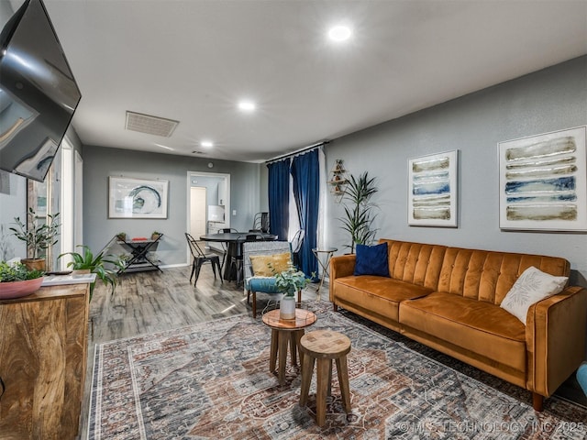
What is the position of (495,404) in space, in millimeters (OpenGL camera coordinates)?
(1293, -1182, -1821)

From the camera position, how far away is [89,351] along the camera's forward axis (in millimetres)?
2451

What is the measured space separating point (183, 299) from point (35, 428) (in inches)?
101

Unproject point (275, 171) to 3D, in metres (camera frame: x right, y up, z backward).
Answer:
(-0.40, 1.07, -6.35)

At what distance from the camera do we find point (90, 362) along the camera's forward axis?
228 centimetres

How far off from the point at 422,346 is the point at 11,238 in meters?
3.29

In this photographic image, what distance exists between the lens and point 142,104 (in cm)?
330

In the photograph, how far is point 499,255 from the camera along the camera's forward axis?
259cm

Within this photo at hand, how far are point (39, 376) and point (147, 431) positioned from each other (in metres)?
0.63

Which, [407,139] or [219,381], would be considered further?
[407,139]

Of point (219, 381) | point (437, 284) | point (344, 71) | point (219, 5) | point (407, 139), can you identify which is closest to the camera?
point (219, 5)

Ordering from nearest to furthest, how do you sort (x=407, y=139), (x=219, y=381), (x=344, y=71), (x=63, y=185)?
(x=219, y=381), (x=344, y=71), (x=407, y=139), (x=63, y=185)

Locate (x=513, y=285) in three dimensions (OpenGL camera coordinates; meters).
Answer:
(1.81, -0.54, -2.35)

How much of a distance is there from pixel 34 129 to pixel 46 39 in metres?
0.46

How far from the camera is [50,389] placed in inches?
56.4

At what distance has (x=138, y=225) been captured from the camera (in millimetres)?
5848

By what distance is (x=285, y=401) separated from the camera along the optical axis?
6.05 ft

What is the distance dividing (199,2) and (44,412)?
7.77 feet

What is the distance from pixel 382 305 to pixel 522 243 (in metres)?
1.39

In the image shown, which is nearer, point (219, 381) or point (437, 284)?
point (219, 381)

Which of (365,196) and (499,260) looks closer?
(499,260)

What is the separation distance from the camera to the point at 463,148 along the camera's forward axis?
9.98 ft

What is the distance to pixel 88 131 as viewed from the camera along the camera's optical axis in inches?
175
